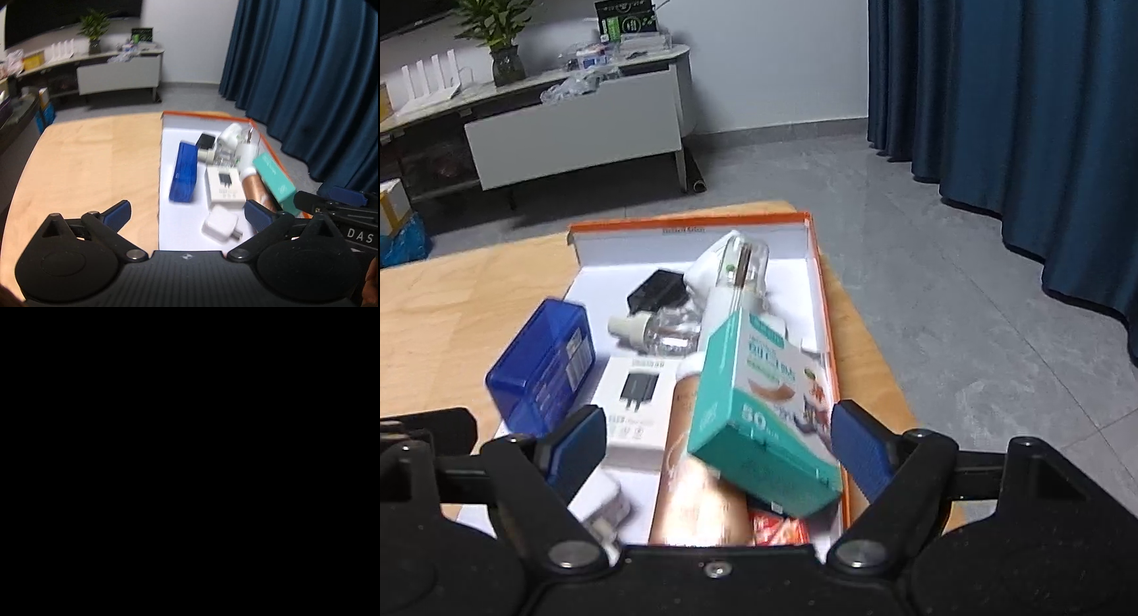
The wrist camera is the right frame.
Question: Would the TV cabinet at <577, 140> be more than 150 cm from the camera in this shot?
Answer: Nope

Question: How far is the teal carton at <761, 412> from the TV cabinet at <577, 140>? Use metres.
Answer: 1.16 m

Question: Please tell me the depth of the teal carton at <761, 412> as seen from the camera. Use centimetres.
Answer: 20 cm

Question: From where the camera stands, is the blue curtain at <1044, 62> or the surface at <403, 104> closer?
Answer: The blue curtain at <1044, 62>

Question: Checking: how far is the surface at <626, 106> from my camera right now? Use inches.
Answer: 45 in

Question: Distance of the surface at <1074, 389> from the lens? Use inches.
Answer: 29 in

